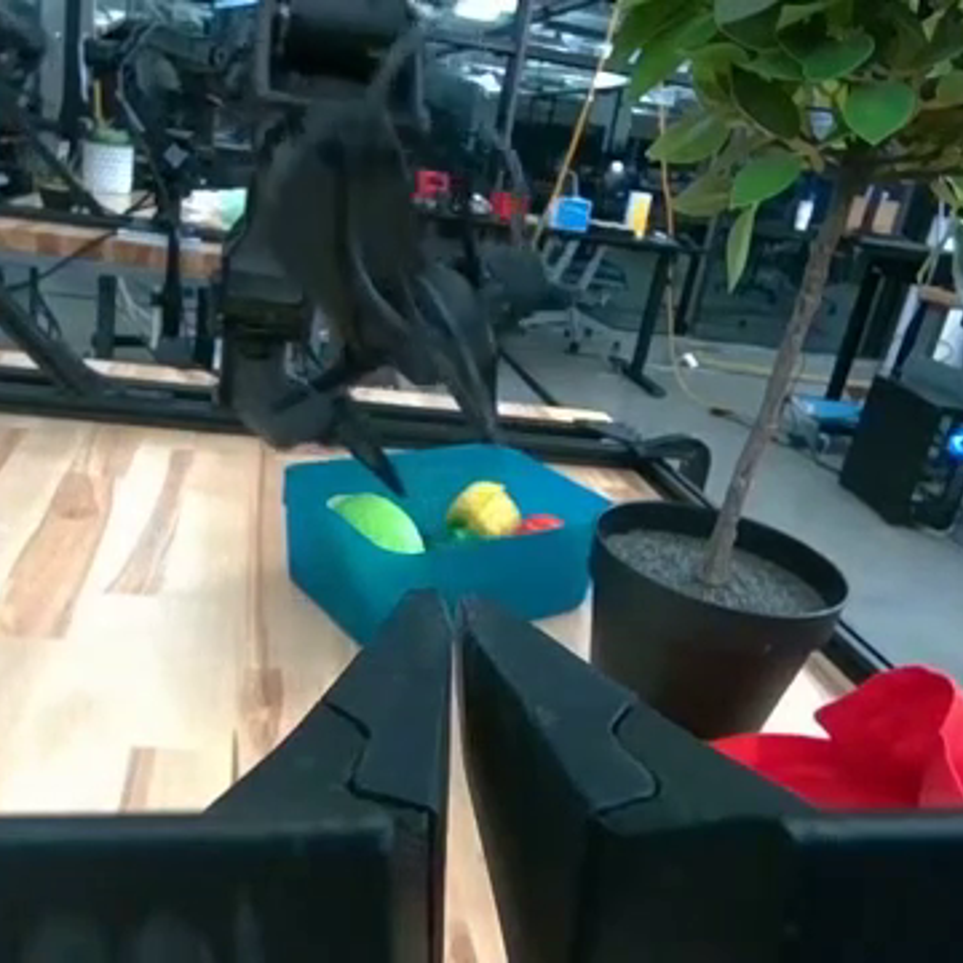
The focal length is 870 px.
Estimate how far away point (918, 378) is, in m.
3.46
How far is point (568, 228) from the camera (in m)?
4.14
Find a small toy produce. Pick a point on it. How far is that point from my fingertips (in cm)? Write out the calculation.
Where the fingertips would meet: at (472, 624), depth ~ 10.9 cm
Small toy produce: at (474, 509), depth ~ 53.6 cm
Forward = object depth - fingertip depth = 53.6 - 10.9 = 42.7 cm
Right of the fingertips ~ 4.3 cm
Down from the fingertips ~ 0.2 cm
Total distance = sqrt(forward**2 + right**2 + down**2) = sqrt(42.7**2 + 4.3**2 + 0.2**2) = 42.9 cm
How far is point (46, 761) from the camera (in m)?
0.36
